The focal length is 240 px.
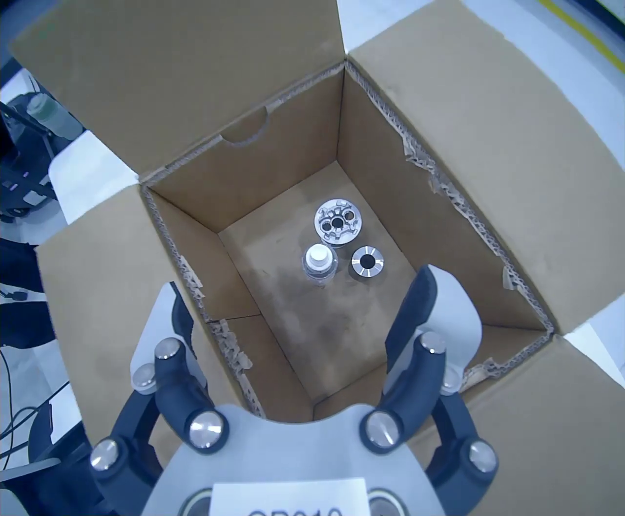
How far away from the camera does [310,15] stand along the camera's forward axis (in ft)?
0.589

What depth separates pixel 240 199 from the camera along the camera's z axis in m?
0.325

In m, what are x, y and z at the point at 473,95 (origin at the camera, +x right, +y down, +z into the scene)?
(0.149, -0.143, 0.194)

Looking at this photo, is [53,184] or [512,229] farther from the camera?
[53,184]

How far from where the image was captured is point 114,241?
8.13 inches

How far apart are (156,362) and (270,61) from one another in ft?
0.772

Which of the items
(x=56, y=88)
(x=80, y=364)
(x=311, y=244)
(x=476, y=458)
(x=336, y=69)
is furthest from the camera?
(x=311, y=244)

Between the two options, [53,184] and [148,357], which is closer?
[148,357]

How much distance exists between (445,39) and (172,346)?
0.323 metres

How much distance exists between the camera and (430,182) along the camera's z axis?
20.5cm

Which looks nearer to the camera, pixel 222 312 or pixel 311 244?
pixel 222 312

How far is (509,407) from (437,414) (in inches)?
5.41

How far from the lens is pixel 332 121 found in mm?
288

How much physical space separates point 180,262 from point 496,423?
0.275m

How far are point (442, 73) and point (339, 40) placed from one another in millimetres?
100

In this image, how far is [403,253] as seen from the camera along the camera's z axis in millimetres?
333

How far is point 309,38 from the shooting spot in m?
0.194

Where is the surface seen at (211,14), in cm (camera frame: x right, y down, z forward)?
(-6.6, -16.9, 15.2)

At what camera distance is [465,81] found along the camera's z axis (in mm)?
197

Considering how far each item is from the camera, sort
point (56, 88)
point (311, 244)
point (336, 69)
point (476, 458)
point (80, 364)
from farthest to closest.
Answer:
point (311, 244) > point (336, 69) > point (80, 364) > point (56, 88) > point (476, 458)

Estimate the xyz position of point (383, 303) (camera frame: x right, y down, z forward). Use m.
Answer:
(0.108, 0.067, 0.327)

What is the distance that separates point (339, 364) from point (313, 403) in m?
0.060

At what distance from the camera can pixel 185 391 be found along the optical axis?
2.63 inches
